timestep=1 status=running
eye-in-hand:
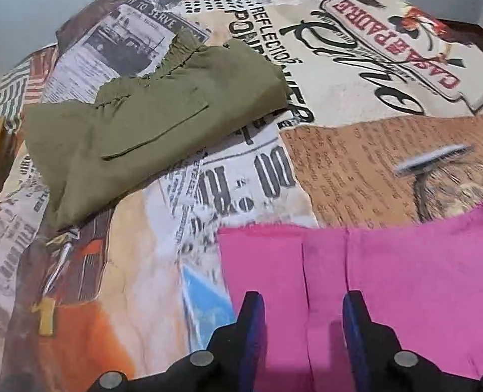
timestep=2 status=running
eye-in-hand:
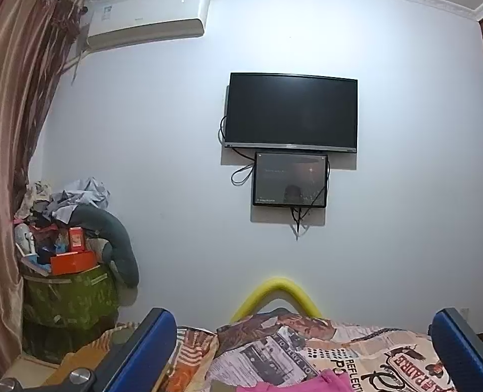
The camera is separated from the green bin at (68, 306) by 52.6 inches.
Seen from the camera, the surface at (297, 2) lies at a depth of 67.6 inches.
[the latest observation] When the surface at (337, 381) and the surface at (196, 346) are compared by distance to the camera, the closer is the surface at (337, 381).
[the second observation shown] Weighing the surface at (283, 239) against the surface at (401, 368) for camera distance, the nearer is the surface at (401, 368).
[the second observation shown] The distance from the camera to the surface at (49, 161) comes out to 73.6 inches.
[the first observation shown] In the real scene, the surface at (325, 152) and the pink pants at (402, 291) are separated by 6.3 inches, point to point.
